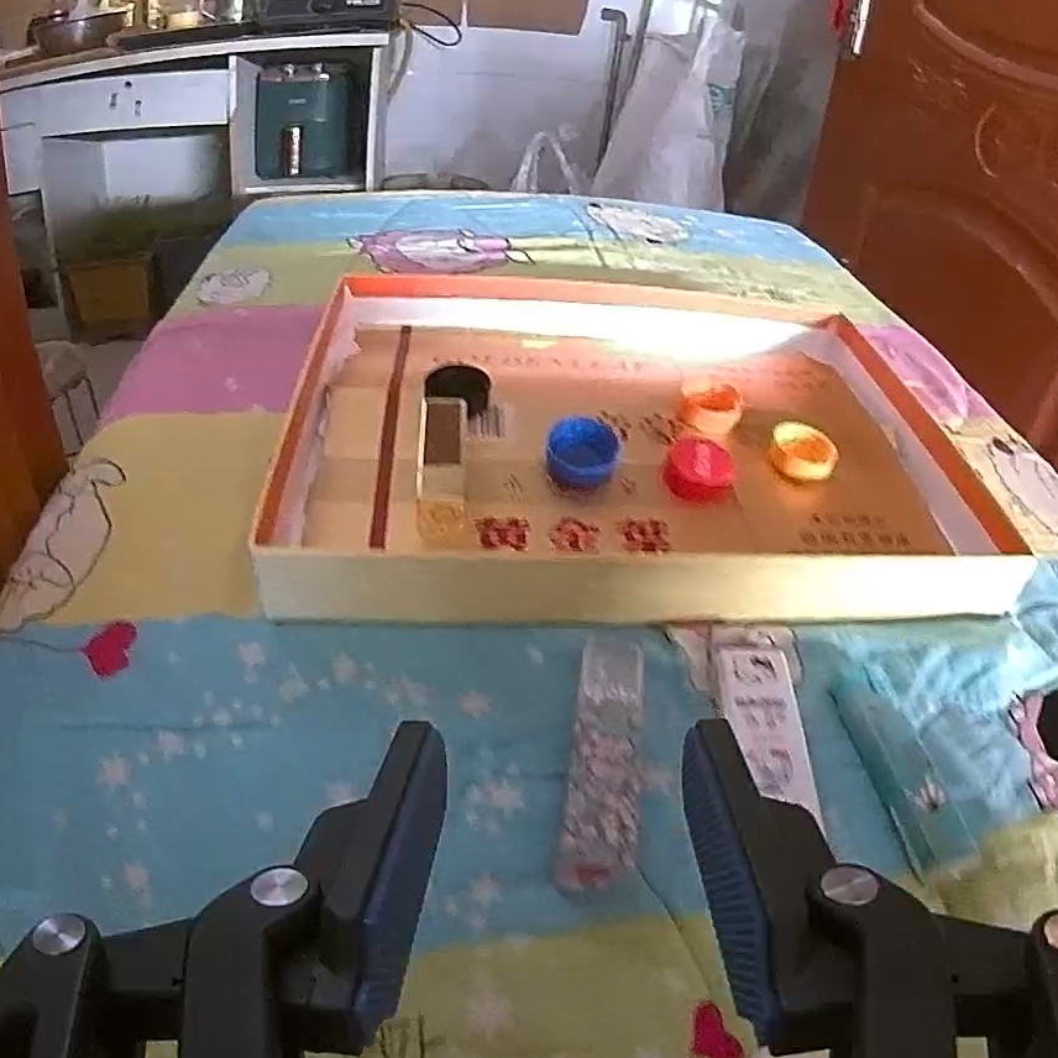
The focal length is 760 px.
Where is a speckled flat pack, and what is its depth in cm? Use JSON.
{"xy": [601, 782], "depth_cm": 19.7}
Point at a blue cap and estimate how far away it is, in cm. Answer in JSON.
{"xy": [580, 450], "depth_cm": 31.4}
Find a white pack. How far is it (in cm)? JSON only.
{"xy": [763, 708], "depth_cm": 23.1}
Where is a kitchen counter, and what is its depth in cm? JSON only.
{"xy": [205, 51], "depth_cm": 122.1}
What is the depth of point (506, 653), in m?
0.248
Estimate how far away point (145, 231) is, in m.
1.607
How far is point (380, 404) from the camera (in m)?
0.336
